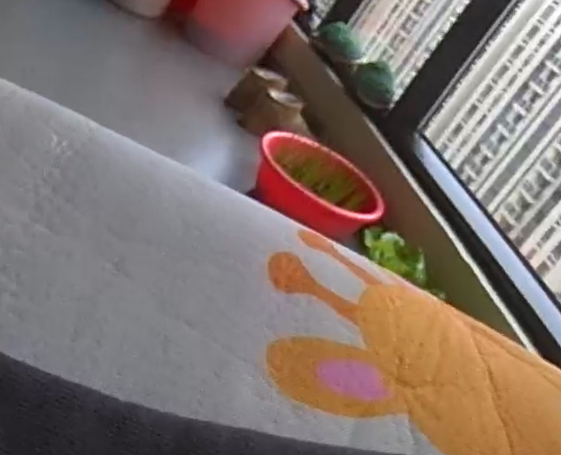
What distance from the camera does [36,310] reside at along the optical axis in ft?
0.68

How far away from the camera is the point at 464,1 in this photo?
1736 millimetres

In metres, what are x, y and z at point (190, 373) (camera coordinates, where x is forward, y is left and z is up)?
(0.222, 0.032, -0.050)

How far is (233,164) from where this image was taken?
1.59 metres

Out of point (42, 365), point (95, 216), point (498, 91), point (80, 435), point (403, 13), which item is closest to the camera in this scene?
point (80, 435)

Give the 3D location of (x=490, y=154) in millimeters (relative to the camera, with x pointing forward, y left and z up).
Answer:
(1560, -519, 193)

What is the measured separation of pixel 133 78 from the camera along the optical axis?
1.72 metres

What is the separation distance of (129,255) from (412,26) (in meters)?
1.85

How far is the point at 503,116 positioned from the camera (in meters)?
1.55

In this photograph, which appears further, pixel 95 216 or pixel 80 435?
pixel 95 216

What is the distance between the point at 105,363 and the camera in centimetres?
20.6

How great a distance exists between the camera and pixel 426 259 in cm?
141.9

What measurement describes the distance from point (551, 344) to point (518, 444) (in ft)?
3.22

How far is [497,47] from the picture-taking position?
5.253 feet

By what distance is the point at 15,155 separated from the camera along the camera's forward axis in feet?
0.86

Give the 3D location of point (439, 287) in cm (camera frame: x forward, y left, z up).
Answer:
(136.7, -34.3, -12.7)

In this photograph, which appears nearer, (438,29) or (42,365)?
(42,365)

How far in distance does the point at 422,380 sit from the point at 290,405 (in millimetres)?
81

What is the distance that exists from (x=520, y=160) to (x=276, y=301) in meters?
1.35

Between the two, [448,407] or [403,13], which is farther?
[403,13]

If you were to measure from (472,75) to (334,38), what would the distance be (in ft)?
1.88

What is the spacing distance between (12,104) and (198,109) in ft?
4.94

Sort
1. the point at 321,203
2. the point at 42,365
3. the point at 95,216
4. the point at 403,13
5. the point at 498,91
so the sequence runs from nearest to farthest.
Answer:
the point at 42,365
the point at 95,216
the point at 321,203
the point at 498,91
the point at 403,13
